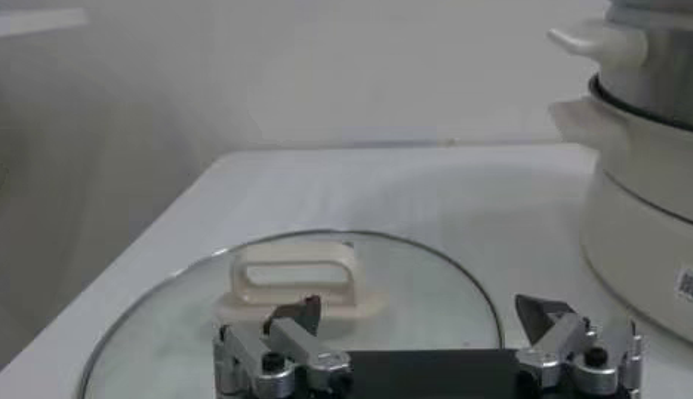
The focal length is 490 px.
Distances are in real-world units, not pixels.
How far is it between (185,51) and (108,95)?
138 millimetres

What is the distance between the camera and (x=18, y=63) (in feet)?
2.366

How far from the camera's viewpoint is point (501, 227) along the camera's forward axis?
0.473 metres

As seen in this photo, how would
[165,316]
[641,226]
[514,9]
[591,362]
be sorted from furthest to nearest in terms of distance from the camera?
[514,9]
[165,316]
[641,226]
[591,362]

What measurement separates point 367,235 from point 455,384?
1.071 ft

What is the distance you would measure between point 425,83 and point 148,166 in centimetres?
43.7

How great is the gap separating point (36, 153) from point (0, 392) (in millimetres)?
544

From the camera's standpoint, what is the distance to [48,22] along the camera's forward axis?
534 millimetres

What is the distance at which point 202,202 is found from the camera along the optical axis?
1.887 feet

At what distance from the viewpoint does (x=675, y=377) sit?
285 mm

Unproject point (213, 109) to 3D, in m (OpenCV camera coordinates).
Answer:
(-0.189, -0.130, 0.718)

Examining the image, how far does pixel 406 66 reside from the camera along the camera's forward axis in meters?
0.659

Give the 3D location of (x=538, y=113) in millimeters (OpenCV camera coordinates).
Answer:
(272, -122, 664)

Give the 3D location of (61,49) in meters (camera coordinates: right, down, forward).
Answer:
(-0.392, -0.207, 0.705)

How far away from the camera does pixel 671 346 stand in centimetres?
30.7

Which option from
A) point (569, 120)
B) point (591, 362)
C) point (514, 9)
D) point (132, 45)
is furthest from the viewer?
point (132, 45)

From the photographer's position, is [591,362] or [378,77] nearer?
[591,362]

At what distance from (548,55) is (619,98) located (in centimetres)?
34.4

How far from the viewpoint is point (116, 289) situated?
0.430 m

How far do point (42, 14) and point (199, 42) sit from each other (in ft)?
0.597

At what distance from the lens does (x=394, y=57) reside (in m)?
0.655

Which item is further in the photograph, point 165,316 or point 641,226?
point 165,316

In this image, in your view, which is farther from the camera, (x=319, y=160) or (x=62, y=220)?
(x=62, y=220)
